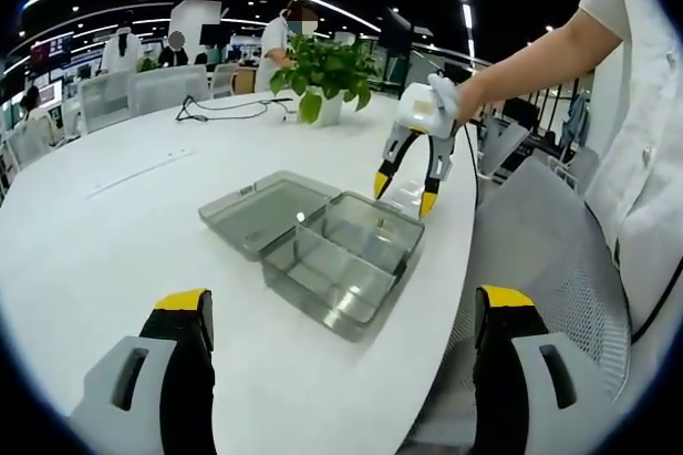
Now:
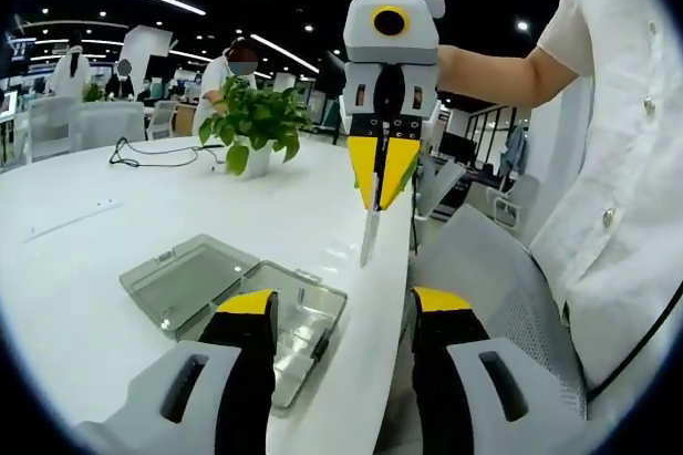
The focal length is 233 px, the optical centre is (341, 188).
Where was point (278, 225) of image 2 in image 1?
[354, 166]
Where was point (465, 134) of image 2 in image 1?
[529, 98]
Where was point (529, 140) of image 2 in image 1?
[591, 111]
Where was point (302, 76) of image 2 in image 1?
[362, 35]
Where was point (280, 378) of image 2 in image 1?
[356, 301]
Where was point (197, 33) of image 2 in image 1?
[248, 0]
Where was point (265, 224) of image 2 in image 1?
[341, 165]
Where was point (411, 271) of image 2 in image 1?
[476, 221]
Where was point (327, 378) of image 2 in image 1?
[399, 303]
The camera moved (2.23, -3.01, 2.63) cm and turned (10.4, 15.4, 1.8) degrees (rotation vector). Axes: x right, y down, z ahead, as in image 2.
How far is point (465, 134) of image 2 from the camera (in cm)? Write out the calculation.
Match in image 1: (529, 98)
Lens distortion: too large to triangulate
Estimated depth ≈ 509.7 cm
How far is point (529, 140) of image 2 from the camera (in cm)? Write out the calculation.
Match in image 1: (591, 111)
Lens distortion: too large to triangulate
Estimated depth ≈ 202.1 cm
